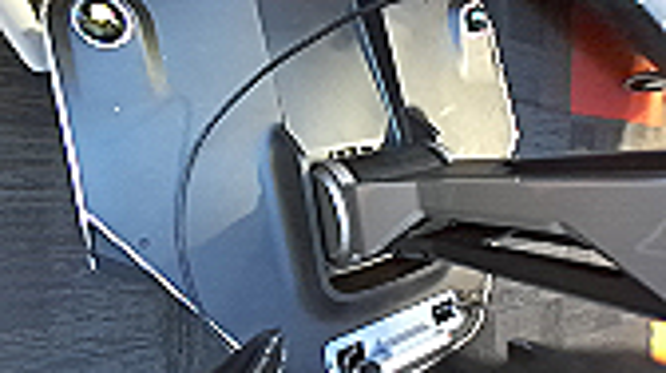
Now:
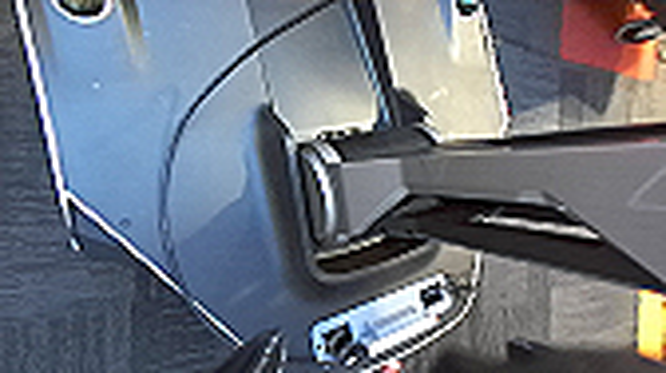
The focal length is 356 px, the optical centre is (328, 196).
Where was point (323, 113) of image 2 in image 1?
[334, 132]
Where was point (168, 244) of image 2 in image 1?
[184, 263]
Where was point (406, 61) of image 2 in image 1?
[415, 77]
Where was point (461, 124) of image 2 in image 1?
[470, 141]
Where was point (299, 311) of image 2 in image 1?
[312, 329]
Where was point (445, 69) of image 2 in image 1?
[454, 85]
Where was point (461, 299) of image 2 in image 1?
[473, 315]
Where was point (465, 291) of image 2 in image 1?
[477, 307]
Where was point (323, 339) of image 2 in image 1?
[335, 358]
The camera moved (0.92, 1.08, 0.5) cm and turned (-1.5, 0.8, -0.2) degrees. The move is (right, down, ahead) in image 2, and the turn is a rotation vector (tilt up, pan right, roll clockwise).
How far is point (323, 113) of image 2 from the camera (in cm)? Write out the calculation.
In image 1: (334, 132)
Lens distortion: small
Corrected for the turn = (334, 132) rotated by (1.5, -0.8, 0.2) degrees = (329, 122)
Shift in y = 122 - 113 = 9 px, too small to triangulate
Depth by eye ≈ 50.2 cm
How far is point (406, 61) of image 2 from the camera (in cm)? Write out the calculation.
In image 1: (415, 77)
Lens distortion: small
Corrected for the turn = (415, 77) rotated by (1.5, -0.8, 0.2) degrees = (411, 67)
Shift in y = 67 - 61 = 6 px, too small to triangulate
Depth by eye ≈ 54.3 cm
